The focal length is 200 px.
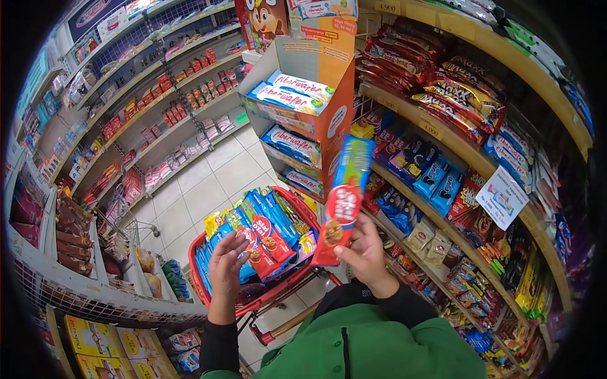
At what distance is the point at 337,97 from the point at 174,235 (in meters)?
1.551

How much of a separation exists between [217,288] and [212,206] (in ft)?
4.217

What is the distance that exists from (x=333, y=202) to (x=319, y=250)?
0.071m

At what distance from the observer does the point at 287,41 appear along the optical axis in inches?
9.74

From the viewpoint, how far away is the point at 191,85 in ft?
4.544

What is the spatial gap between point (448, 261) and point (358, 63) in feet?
2.229

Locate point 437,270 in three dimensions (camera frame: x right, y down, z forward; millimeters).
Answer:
(470, 275, 520)

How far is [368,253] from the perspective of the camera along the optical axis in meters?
0.262

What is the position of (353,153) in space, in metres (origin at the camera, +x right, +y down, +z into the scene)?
(0.069, -0.053, 0.258)

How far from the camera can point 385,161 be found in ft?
1.585

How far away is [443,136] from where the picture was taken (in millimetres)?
279

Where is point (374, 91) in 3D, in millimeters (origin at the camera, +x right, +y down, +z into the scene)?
(150, -212, 352)

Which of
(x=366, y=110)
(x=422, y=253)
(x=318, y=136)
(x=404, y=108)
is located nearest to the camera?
(x=318, y=136)

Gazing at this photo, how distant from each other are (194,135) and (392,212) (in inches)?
75.56

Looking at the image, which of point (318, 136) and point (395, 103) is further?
point (395, 103)

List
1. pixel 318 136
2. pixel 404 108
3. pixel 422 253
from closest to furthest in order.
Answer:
pixel 318 136 → pixel 404 108 → pixel 422 253

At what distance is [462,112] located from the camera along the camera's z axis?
22.6 centimetres

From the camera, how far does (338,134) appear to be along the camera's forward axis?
12.08 inches

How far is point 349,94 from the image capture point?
25.6 centimetres

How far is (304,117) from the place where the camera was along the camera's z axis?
0.229 m

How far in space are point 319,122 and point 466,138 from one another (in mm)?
260

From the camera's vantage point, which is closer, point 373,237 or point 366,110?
point 373,237

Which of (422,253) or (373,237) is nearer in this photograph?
(373,237)
